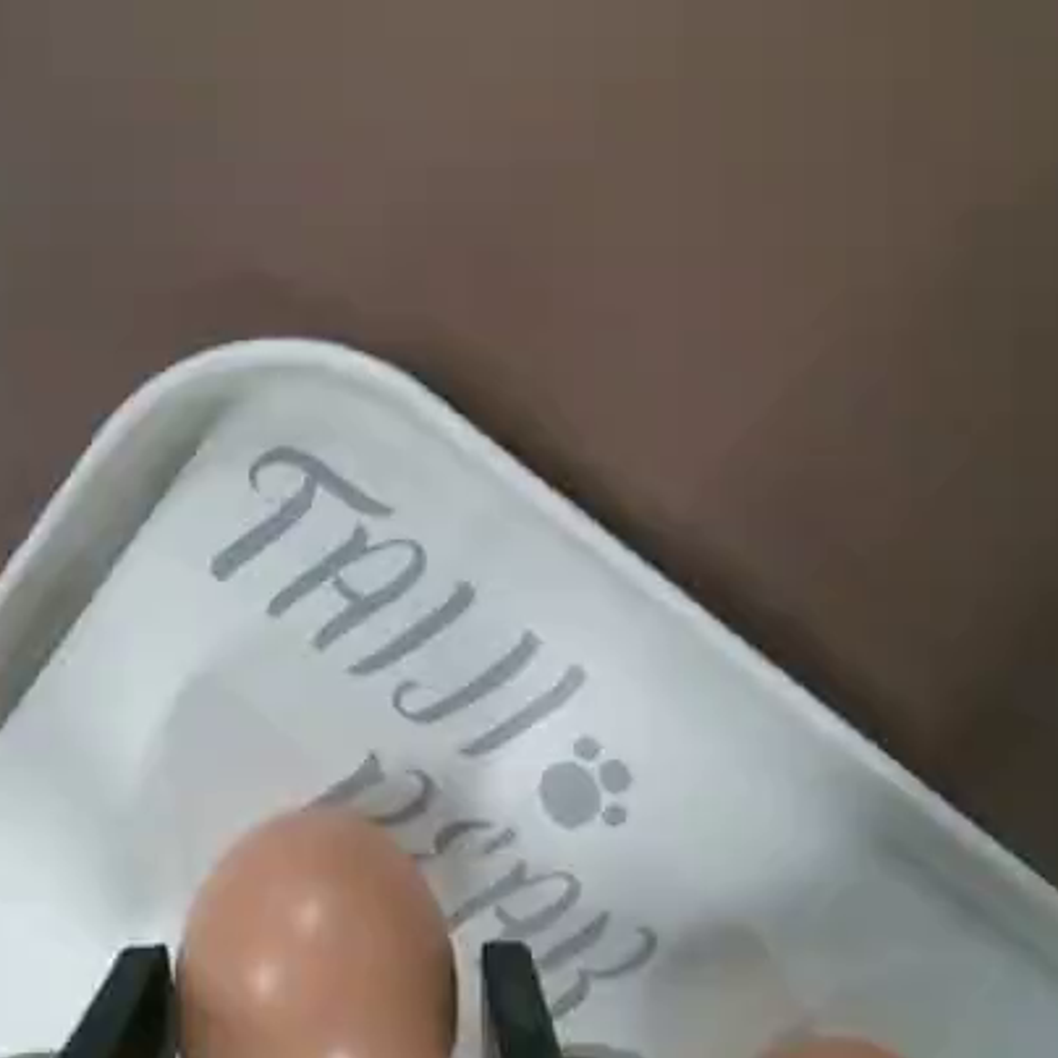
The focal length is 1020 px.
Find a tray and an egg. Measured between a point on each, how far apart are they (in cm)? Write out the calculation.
Tray: at (614, 792), depth ≈ 17.1 cm
Egg: at (318, 962), depth ≈ 14.0 cm
Gap across the image ≈ 5.1 cm
Depth gap = 17.1 − 14.0 = 3.1 cm
Distance = √(gap across the image² + depth gap²) = √(5.1² + 3.1²) = 6.0 cm
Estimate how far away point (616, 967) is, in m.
0.178
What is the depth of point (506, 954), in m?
0.143
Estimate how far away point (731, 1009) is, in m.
0.180
